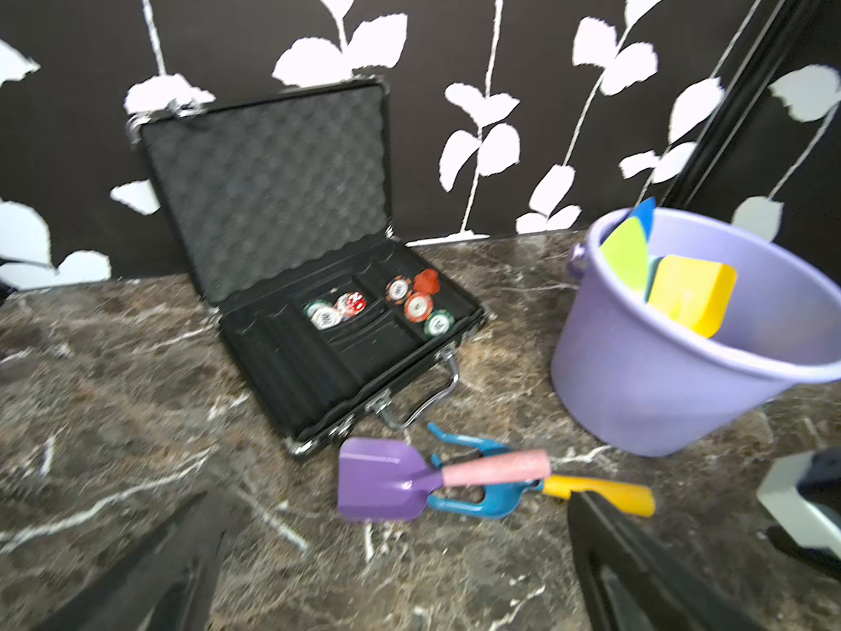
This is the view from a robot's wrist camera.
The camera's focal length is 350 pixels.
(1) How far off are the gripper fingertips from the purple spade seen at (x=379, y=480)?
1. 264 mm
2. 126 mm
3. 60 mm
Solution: 1.
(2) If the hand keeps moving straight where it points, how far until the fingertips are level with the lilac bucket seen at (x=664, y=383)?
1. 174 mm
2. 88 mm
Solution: 1.
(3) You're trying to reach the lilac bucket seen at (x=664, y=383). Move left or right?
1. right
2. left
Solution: 1.
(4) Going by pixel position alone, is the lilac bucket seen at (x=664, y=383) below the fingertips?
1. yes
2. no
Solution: 2.
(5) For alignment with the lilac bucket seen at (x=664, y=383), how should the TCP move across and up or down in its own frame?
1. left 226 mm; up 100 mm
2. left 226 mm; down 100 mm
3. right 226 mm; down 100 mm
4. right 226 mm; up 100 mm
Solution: 3.
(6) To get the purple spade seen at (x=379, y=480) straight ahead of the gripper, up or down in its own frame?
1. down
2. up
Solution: 1.
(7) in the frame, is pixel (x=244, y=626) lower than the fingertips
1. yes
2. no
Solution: 1.
